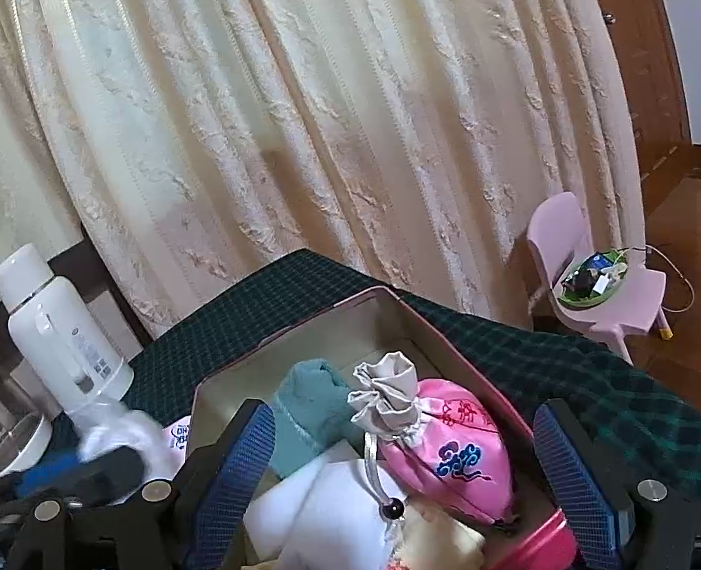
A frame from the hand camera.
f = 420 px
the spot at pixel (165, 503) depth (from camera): 7cm.
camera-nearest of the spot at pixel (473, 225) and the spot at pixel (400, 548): The spot at pixel (400, 548).
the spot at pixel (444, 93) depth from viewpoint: 86cm.
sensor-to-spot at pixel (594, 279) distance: 97cm.
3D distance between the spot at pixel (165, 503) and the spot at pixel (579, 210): 120cm.
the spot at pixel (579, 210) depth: 104cm.
